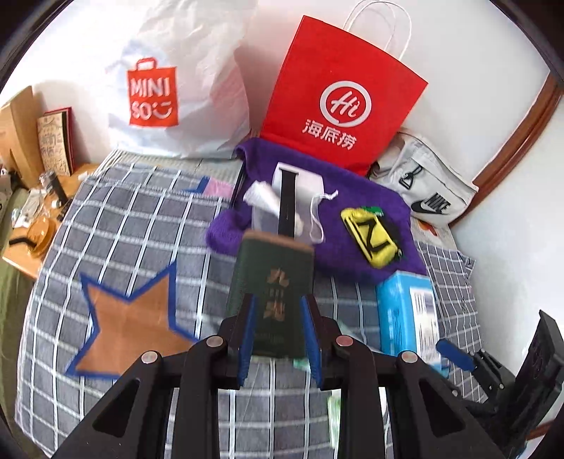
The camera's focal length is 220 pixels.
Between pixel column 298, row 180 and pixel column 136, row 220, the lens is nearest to pixel column 136, row 220.
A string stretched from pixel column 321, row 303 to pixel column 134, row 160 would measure three hundred seventy millimetres.
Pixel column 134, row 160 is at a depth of two hundred eighty-four millimetres.
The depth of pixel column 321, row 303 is two hundred seventy-two millimetres.
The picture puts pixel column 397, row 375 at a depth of sixty-one millimetres.
